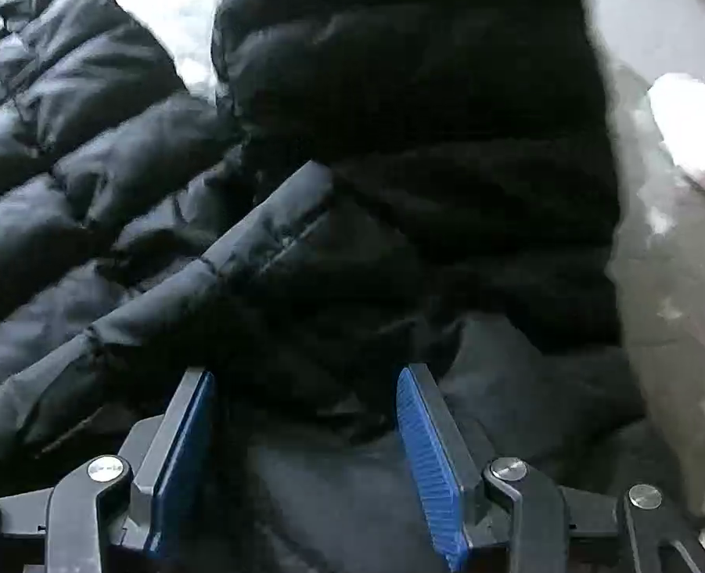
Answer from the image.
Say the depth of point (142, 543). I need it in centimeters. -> Approx. 6.3cm
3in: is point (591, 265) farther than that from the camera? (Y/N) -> Y
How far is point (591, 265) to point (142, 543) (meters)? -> Approx. 0.162m
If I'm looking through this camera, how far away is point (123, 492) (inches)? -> Approx. 2.8in
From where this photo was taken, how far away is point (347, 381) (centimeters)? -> Approx. 13.6cm
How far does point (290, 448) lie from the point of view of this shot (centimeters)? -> Approx. 12.9cm
